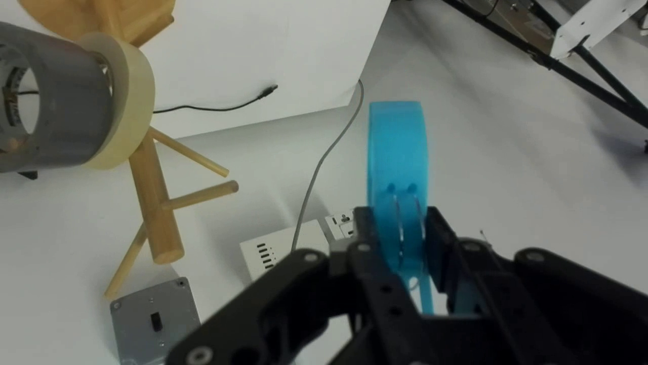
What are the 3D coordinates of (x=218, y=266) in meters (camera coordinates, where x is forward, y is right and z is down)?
(0.642, -0.184, 0.144)

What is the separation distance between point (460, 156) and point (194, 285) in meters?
0.688

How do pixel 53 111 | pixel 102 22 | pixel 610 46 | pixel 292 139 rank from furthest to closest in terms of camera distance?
pixel 610 46 → pixel 292 139 → pixel 102 22 → pixel 53 111

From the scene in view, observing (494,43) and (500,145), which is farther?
(494,43)

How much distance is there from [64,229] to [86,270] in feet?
0.269

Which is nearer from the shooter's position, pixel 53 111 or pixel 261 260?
pixel 53 111

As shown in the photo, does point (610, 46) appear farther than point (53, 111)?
Yes

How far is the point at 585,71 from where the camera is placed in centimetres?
129.8

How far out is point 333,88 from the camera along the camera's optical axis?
2.582 ft

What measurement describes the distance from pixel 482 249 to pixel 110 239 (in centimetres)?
64.8

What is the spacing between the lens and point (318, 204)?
2.461 feet

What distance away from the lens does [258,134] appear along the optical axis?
2.656 ft

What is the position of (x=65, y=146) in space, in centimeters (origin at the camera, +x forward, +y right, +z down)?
(26.9, -18.8, -2.6)

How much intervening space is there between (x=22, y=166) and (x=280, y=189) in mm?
509

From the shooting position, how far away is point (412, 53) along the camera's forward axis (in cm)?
111.8

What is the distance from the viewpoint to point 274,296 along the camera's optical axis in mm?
101

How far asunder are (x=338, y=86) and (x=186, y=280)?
483 mm

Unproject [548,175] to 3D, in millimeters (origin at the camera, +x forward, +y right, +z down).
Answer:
(977, 586, -20)

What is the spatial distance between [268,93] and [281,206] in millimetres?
219

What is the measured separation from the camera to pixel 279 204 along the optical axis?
733 millimetres

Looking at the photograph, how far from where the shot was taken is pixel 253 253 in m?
0.574

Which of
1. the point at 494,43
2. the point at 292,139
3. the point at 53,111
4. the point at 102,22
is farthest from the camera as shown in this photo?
the point at 494,43

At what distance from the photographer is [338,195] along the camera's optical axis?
773 mm
